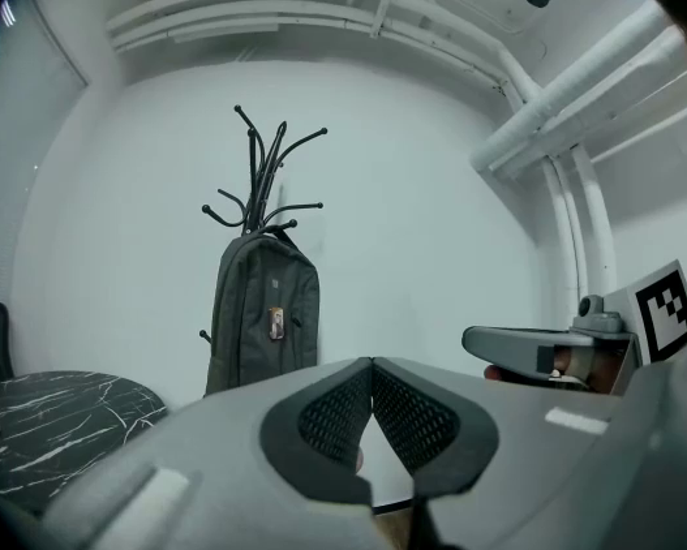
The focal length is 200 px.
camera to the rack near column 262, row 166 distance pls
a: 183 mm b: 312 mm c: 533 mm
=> c
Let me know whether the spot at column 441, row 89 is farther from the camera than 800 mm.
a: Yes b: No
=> a
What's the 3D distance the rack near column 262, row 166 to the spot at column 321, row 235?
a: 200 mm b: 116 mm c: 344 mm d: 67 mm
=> c
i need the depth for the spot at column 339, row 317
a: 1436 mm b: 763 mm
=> b
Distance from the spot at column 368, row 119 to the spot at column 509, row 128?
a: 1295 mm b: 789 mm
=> b
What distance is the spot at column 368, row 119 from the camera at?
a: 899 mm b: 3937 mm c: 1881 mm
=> a
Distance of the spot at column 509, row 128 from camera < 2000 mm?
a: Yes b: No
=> a
